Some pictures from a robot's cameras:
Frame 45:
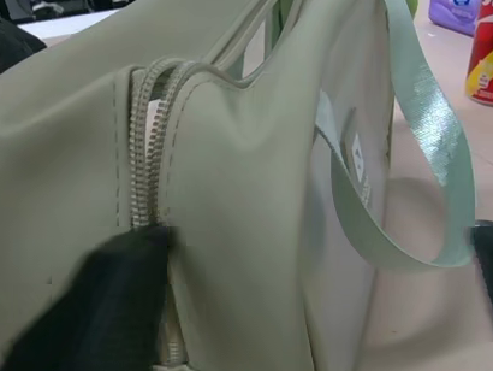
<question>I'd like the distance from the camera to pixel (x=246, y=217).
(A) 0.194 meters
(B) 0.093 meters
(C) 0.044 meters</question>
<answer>(B)</answer>
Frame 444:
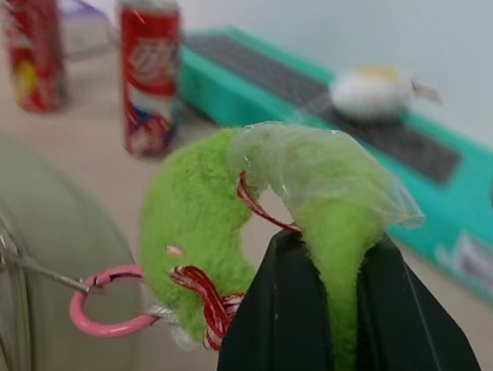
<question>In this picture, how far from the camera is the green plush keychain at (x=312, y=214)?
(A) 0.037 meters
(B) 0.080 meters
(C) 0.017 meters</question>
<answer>(B)</answer>
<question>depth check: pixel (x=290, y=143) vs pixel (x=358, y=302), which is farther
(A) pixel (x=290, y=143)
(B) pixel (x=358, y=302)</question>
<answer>(A)</answer>
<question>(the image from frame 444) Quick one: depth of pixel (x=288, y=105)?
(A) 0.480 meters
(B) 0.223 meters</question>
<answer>(A)</answer>
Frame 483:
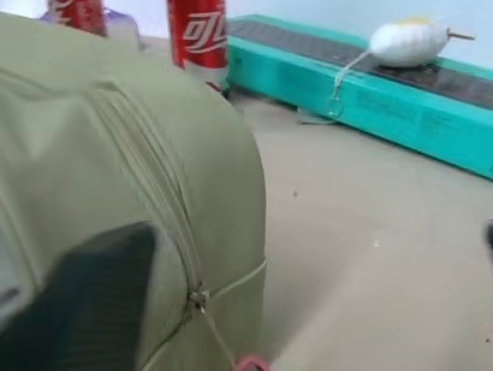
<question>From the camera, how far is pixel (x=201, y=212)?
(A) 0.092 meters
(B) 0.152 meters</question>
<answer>(B)</answer>
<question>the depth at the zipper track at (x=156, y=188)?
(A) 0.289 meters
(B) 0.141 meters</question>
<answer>(B)</answer>
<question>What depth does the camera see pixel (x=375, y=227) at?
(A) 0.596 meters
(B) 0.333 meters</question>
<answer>(B)</answer>
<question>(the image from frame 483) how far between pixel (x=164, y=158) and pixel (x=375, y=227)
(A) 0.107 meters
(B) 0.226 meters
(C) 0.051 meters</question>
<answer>(B)</answer>
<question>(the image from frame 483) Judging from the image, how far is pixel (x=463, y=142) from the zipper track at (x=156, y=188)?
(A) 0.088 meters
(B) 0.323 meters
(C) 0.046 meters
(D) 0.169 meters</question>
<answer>(B)</answer>
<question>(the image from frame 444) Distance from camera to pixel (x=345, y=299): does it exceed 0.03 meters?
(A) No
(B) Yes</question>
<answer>(B)</answer>
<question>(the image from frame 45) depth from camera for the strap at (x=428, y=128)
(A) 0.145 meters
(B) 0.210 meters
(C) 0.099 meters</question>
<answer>(B)</answer>
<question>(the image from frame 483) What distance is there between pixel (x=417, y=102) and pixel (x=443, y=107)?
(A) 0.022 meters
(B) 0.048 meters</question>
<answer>(A)</answer>
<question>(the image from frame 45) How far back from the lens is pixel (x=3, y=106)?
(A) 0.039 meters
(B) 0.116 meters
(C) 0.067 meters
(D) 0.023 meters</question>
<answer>(B)</answer>
